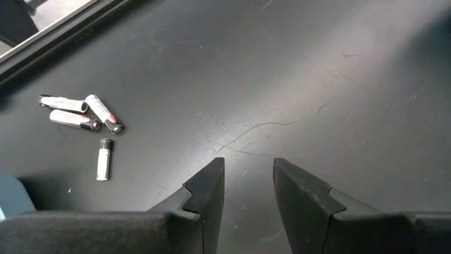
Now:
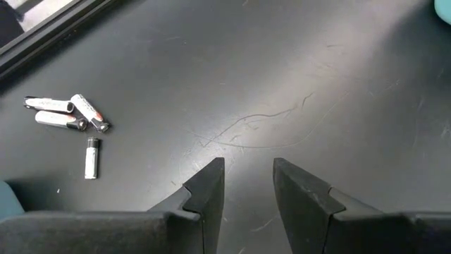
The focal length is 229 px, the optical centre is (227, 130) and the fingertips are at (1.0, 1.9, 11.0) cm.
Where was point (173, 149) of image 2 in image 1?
[185, 154]
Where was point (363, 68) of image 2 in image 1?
[380, 79]
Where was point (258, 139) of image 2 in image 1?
[272, 147]
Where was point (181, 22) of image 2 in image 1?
[197, 24]
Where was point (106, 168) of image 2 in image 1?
[118, 170]
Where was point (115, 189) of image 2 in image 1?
[127, 192]
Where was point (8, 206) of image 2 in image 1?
[21, 204]
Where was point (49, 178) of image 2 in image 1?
[61, 178]
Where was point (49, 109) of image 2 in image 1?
[64, 108]
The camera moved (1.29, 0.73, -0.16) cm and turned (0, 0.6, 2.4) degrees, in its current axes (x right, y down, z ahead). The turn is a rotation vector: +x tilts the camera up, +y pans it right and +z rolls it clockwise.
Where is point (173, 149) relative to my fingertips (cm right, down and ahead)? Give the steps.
In image 1: (185, 154)
Lens distortion: small
With the camera's turn undone = (185, 154) rotated by (0, -0.6, -2.4) degrees = (184, 156)
Shift in x = 184 - 173 = 11 px
Pixels from centre = 184 - 227 = -43 px
Depth = (focal length * move right - pixels from centre * move ahead) / shift = (229 * 1.29 - (-43) * (-0.16)) / 11 = (295.41 - 6.88) / 11 = 288.53 / 11 = 26.2 cm
Right of the camera = (x - centre x) * depth / focal length = (173 - 227) * 26.2 / 229 = -6.2 cm
Down from the camera = (y - centre y) * depth / focal length = (149 - 130) * 26.2 / 229 = 2.2 cm
From the fingertips = (right, down, depth) - fingertips = (-6.2, 2.2, 26.2) - (1.0, 1.9, 11.0) = (-7.2, 0.3, 15.2) cm
Would the fingertips close on that exact spot? no
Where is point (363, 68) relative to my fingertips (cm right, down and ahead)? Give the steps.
In image 1: (380, 79)
Lens distortion: small, but there's too little parallax to triangulate reliably
Depth by eye ≈ 28.4 cm
Right of the camera ≈ 17.0 cm
Down from the camera ≈ -7.8 cm
From the fingertips = (right, down, depth) - fingertips = (17.0, -7.8, 28.4) - (1.0, 1.9, 11.0) = (16.0, -9.7, 17.4) cm
Would the fingertips close on that exact spot? no
